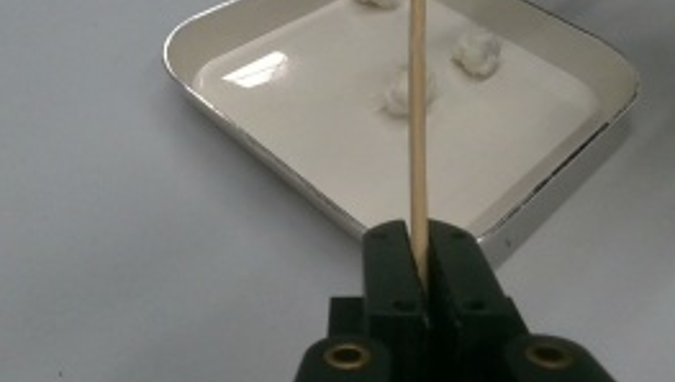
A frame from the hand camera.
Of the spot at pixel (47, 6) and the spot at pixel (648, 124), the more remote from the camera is the spot at pixel (47, 6).
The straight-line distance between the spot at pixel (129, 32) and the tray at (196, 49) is 0.05m.
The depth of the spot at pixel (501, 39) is 0.27m.
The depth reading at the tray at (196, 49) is 0.23m.
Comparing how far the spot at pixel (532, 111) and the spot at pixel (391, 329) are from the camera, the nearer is the spot at pixel (391, 329).
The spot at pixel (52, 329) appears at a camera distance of 0.16m.
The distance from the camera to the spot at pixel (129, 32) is 0.26m.
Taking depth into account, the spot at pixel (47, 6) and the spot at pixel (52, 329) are 0.17m apart.
